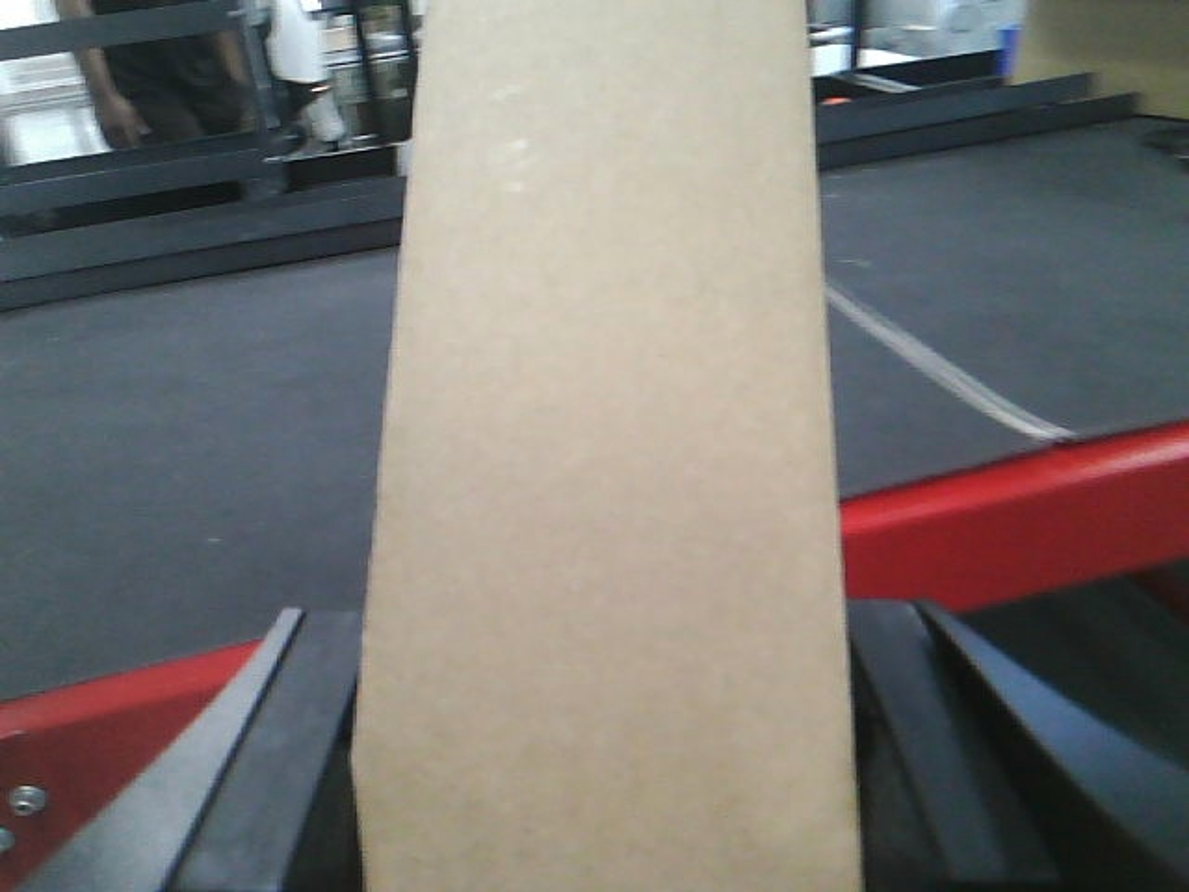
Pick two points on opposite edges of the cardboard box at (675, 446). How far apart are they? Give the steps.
Real span ≈ 4.4 cm
Edges: (381, 446), (835, 446)
Span in the image = 835 − 381 = 454 px
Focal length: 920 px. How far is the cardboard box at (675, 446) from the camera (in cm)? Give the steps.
Distance from the camera = focal length × real span ÷ span in the image = 920 × 4.4 ÷ 454 = 8.9 cm
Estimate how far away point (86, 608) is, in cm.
61.5
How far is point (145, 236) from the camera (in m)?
1.342
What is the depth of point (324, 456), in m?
0.813
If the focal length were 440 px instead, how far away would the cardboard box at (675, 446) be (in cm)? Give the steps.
Distance from the camera = focal length × real span ÷ span in the image = 440 × 4.4 ÷ 454 = 4.3 cm
